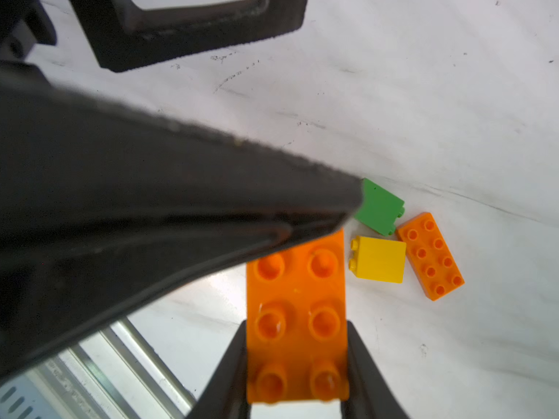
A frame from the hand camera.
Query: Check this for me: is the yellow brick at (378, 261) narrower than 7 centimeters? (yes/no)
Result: Yes.
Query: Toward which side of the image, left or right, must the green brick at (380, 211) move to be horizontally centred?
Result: Left.
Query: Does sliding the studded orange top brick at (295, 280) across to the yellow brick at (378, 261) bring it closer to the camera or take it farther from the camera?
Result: Farther.
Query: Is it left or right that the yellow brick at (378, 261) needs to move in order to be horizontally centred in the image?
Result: Left.
